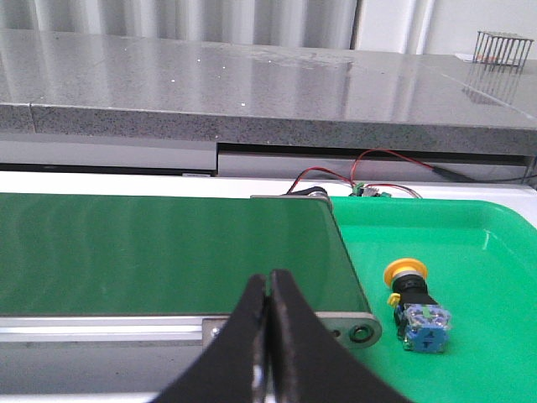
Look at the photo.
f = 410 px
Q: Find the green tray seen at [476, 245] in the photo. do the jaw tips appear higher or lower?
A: lower
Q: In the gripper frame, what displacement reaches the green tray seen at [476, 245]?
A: right: 22.7 cm, down: 14.7 cm, forward: 31.5 cm
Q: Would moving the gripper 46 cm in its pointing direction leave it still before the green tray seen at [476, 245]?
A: no
